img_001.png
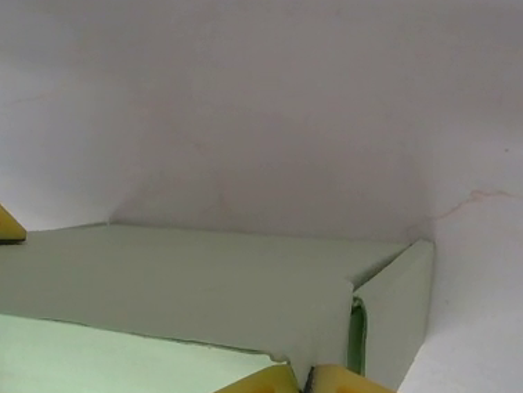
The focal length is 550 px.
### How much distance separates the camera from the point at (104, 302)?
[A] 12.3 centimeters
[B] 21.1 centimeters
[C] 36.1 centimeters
[A]

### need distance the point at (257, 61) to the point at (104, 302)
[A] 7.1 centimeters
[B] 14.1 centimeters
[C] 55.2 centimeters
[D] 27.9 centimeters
[B]

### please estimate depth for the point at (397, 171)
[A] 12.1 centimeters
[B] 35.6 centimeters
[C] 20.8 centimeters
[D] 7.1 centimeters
[C]

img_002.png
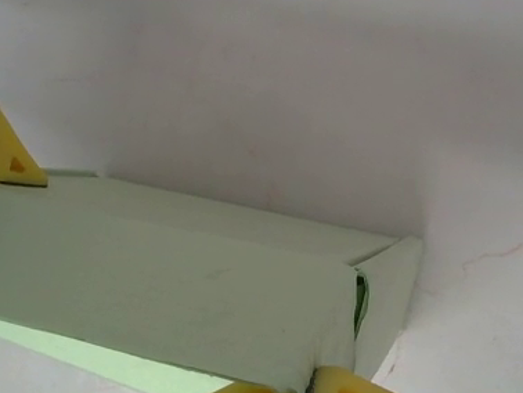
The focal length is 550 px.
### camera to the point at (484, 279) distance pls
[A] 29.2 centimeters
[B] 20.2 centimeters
[B]

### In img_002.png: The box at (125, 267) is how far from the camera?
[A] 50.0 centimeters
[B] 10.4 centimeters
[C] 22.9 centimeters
[B]

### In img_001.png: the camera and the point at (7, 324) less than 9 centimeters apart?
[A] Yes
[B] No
[B]

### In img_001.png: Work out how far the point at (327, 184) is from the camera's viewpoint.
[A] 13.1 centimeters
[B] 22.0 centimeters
[B]

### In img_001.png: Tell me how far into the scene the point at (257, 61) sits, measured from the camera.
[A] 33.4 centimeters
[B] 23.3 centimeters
[B]

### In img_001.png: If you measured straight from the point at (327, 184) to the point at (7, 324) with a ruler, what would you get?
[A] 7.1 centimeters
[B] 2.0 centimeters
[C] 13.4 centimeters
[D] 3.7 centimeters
[C]

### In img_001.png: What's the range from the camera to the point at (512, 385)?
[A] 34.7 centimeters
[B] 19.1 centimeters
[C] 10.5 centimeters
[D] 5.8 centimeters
[B]

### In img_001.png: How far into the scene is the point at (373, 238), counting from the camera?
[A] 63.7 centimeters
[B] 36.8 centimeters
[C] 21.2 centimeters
[C]

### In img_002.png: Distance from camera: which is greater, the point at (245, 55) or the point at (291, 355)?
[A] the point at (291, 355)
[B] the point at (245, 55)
[B]

